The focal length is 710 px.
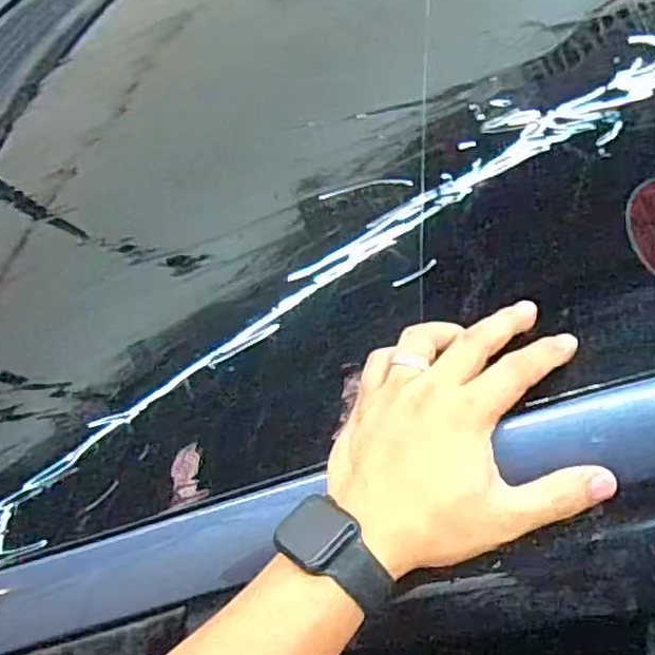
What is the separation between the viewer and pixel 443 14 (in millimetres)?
674

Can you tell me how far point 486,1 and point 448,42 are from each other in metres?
0.06

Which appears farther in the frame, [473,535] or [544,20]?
[544,20]

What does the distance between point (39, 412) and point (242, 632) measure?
81.2 cm

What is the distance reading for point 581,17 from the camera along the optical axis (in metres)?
0.60

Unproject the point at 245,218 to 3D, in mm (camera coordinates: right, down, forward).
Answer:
(-236, -298, 2076)

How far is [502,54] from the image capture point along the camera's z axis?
1.993ft

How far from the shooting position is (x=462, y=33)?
2.118 feet

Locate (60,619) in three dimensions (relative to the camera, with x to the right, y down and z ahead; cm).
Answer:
(-29.4, 32.5, 74.8)

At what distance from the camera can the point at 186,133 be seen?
6.907 ft

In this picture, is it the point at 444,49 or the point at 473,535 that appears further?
the point at 444,49

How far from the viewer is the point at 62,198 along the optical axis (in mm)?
1706

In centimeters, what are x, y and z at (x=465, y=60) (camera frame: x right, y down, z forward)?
(11.6, -21.9, 61.9)

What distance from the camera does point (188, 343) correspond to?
1.16 metres

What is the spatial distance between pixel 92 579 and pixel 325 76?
1975 mm

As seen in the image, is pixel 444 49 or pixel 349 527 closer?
pixel 349 527

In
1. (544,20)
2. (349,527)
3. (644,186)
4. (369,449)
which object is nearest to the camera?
(349,527)

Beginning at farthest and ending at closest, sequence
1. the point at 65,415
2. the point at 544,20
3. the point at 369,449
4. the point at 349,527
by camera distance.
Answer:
the point at 65,415 → the point at 544,20 → the point at 369,449 → the point at 349,527

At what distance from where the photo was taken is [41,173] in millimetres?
1697

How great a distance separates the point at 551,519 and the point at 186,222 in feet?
5.65

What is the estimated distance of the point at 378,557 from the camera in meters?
0.35

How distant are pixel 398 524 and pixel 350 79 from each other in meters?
2.28

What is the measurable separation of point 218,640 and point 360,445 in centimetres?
12.8
